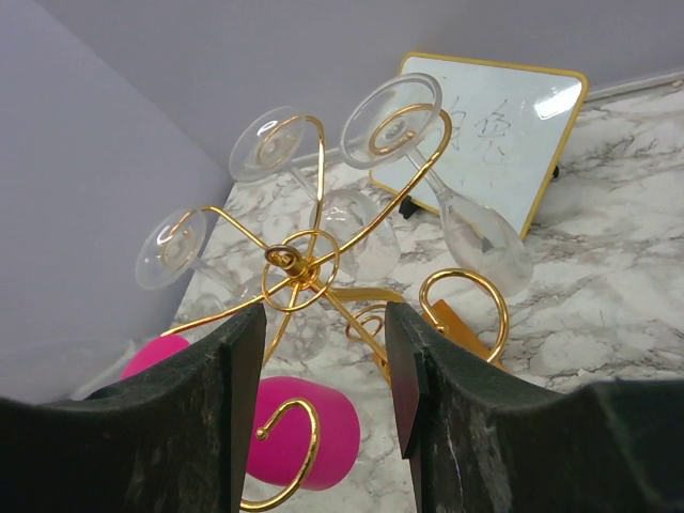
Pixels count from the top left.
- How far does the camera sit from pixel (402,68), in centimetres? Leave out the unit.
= 66
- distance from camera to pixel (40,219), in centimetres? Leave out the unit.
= 70
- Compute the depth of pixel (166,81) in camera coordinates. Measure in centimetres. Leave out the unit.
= 82
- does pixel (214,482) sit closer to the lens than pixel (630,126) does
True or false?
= true
